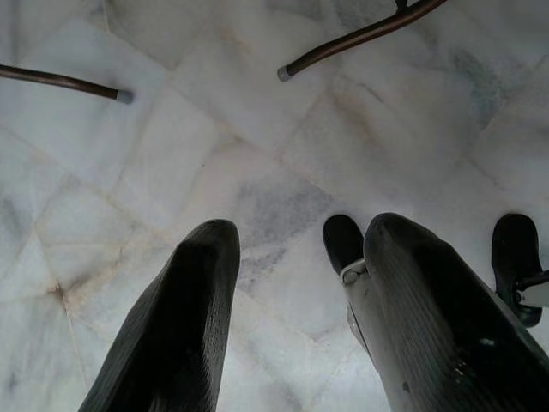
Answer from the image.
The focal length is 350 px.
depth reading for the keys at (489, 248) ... no keys in this image
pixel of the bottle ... no bottle in view
floor pixel ... (284, 147)
pixel (395, 19) depth ... 51.4 centimetres
